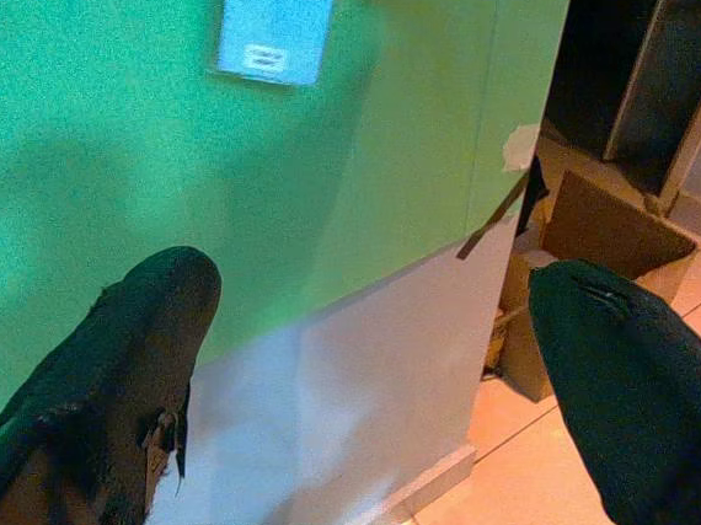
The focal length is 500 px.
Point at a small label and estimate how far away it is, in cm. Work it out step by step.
Pixel: (261, 58)
Endpoints: (243, 54), (286, 63)
Apparent span = √((286 - 243)² + (63 - 54)²) = 44 px
Physical span ≈ 2.2 cm
Depth = focal length · physical span / apparent span = 500 · 2.2 / 44 = 25.0 cm
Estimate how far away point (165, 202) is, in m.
0.277
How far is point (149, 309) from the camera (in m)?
0.075
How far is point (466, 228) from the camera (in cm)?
45.2
